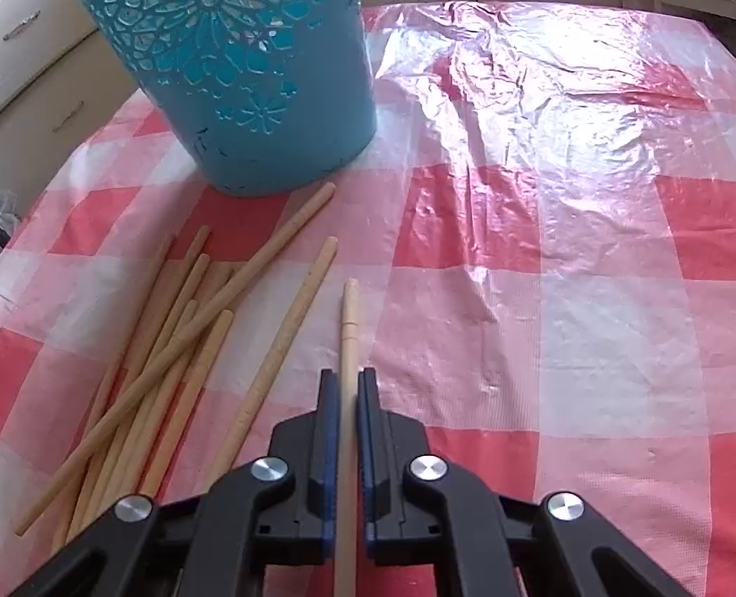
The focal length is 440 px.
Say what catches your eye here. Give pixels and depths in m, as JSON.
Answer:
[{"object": "teal cut-out basket", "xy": [234, 10], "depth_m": 0.122}, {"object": "red-checked table", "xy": [597, 265], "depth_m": 0.138}]

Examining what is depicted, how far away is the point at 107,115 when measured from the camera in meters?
1.147

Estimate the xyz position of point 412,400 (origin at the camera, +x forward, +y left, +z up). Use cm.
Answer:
(12.7, -1.3, -3.0)

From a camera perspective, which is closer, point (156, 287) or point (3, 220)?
point (156, 287)

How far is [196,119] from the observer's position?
16.2cm

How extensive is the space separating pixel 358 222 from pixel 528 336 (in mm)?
83

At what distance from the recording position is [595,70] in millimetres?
207

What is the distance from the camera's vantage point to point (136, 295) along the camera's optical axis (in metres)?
0.180

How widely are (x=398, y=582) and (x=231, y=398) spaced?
0.265 ft

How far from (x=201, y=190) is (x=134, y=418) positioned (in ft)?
0.422

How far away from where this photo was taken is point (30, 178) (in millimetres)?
920

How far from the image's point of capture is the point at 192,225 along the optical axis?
0.660 ft

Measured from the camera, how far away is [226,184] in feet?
0.653

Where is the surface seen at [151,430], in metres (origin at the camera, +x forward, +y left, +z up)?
(0.136, 0.076, -0.047)

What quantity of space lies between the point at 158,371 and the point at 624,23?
0.370m

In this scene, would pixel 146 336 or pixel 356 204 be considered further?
pixel 356 204

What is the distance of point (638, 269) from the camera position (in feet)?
0.437

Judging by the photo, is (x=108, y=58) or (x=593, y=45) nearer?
(x=593, y=45)
